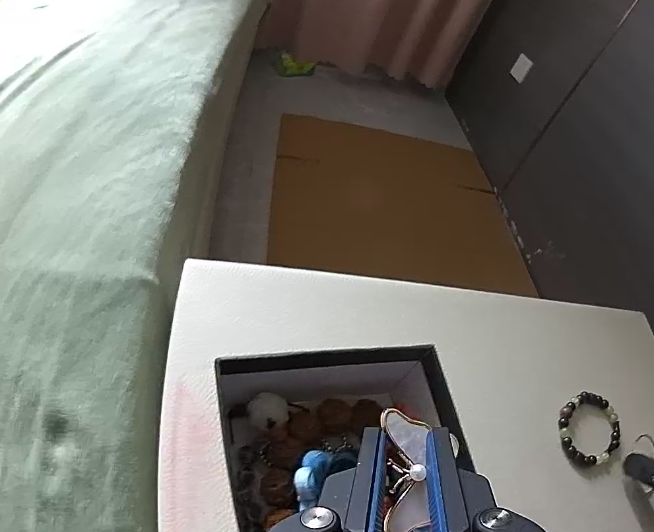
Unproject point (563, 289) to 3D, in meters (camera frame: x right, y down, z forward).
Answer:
(0.562, 0.042, 0.856)

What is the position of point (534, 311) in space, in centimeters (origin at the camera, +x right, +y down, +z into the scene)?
(16.7, 3.3, 29.7)

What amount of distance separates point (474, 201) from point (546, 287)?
0.34 meters

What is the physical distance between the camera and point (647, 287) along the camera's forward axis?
616 millimetres

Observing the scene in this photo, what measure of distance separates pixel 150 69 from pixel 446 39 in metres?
1.24

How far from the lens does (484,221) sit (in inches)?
42.56

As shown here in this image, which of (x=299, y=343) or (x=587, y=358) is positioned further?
(x=587, y=358)

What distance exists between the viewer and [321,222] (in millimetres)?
938

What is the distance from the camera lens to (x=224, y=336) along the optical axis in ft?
0.75

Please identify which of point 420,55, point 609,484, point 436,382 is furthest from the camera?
point 420,55

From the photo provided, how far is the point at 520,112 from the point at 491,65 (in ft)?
1.00

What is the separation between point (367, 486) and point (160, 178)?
30.3cm

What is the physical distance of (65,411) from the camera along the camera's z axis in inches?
7.05

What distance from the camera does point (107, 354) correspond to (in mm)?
208

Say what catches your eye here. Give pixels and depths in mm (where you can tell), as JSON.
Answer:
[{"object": "open black box", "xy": [327, 355], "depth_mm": 174}, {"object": "dark-and-green beaded bracelet", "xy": [588, 428]}, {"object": "green-covered bed", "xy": [37, 173]}, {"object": "hoop", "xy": [647, 439]}, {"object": "pearl", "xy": [400, 509], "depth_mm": 108}]

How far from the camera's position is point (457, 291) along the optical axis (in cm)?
29.1

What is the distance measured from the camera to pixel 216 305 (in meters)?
0.24

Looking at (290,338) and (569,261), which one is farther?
(569,261)
